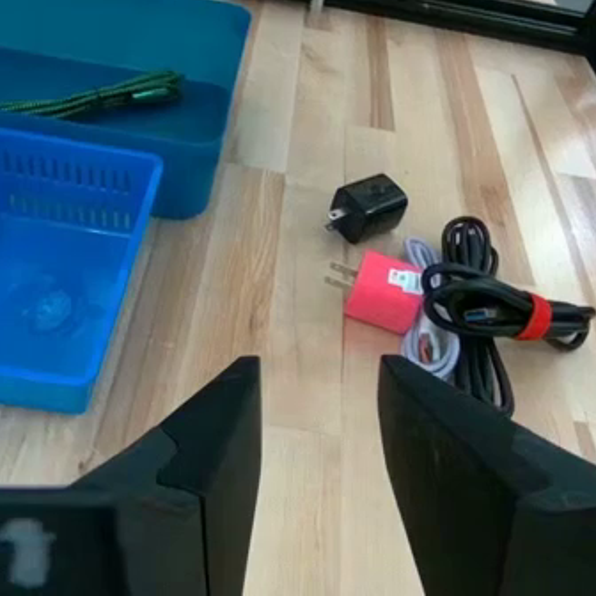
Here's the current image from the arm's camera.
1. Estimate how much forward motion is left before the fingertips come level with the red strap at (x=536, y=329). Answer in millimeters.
193
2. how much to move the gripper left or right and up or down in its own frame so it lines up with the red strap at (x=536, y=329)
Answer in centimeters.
right: 13.4, down: 7.7
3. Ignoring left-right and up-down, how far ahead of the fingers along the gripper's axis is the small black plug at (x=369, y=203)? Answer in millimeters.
269
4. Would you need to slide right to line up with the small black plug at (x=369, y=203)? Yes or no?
Yes.
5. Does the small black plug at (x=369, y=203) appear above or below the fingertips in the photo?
Above.
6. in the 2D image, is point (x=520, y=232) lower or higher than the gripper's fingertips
Higher.
